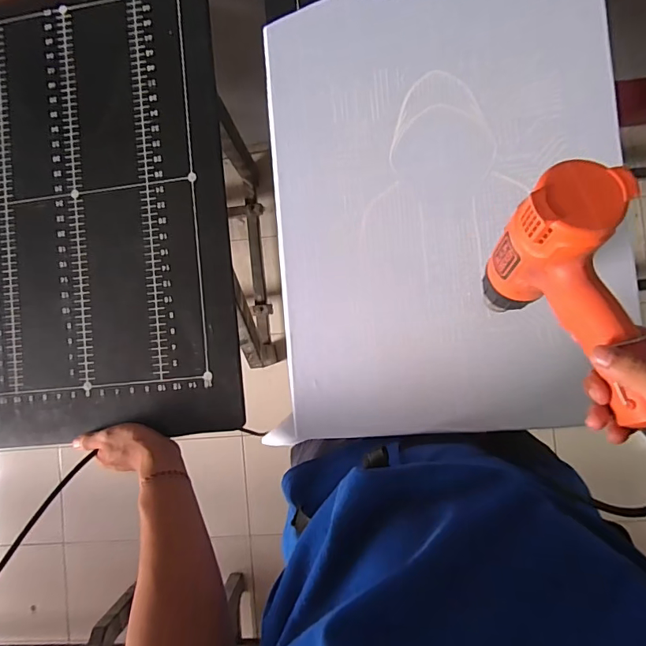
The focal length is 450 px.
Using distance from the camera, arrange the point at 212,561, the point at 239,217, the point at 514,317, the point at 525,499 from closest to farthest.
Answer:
the point at 525,499
the point at 212,561
the point at 514,317
the point at 239,217

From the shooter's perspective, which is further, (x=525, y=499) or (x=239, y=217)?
(x=239, y=217)

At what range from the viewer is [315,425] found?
0.541 metres

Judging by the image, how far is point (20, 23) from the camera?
0.593 metres

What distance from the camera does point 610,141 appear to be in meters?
0.537

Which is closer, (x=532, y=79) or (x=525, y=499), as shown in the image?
(x=525, y=499)

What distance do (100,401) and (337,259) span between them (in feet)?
1.139

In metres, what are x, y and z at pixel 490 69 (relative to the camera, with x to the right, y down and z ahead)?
(0.197, -0.302, 0.548)

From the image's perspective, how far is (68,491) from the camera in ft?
5.050

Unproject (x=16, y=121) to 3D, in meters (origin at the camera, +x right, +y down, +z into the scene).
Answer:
(-0.410, -0.269, 0.582)

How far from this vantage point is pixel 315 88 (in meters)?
0.558

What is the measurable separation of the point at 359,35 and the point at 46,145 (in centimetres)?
42.7

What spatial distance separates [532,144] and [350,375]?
345 millimetres

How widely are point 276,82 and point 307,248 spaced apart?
0.700 ft

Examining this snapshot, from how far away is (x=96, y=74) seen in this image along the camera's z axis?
0.583 m

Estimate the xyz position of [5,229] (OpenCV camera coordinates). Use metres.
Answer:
(-0.427, -0.125, 0.585)

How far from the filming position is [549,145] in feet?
1.779

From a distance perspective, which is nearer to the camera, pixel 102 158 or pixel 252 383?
pixel 102 158

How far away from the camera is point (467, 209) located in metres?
0.549

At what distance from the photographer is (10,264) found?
586 millimetres

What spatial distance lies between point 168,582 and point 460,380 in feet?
1.220

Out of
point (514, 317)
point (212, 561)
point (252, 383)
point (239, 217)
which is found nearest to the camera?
point (212, 561)

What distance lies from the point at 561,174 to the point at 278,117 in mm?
355
